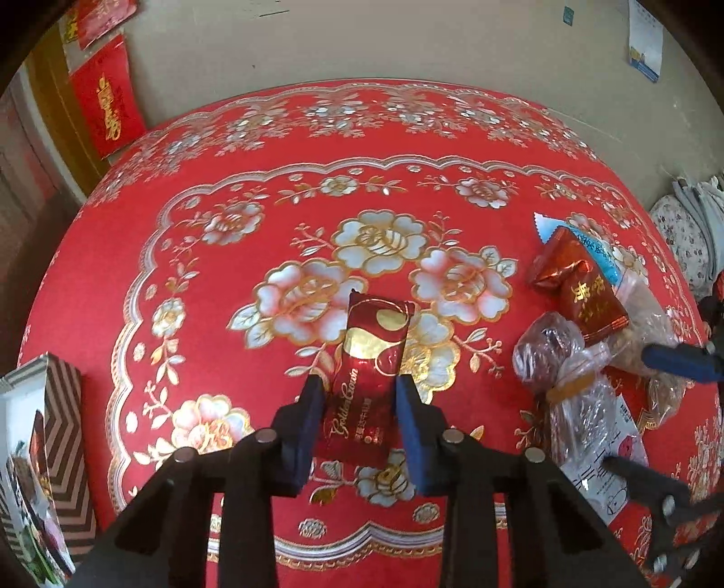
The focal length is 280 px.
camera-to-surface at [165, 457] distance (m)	0.106
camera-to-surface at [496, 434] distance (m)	0.115
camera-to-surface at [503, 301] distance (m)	0.151
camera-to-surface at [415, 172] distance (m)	0.209
